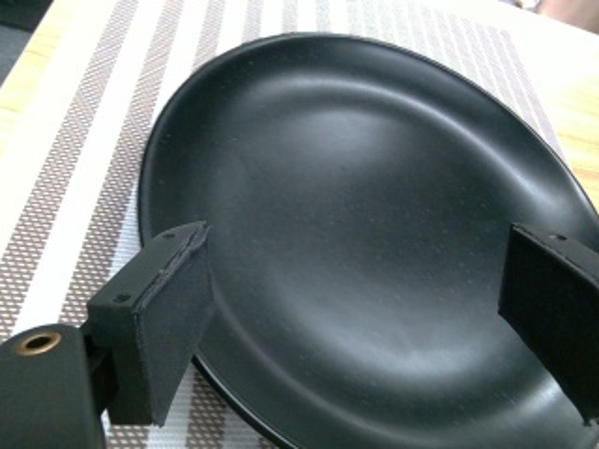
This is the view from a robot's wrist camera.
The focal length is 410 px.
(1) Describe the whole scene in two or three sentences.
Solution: A round, empty black plate with a raised rim sits on a mat with white and grey-brown stripes. Light wood shows beyond the mat on both sides. The dark jaws of a gripper reach in from the lower left and the right edge of the view.
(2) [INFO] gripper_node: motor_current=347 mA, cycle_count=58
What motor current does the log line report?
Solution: The log line reports a motor current of 347 mA.
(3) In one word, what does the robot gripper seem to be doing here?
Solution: Grasping
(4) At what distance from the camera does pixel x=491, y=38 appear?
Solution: approx. 12.5 inches
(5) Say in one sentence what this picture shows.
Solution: A gripper's two dark jaws are positioned over an empty black plate that rests on a striped mat.
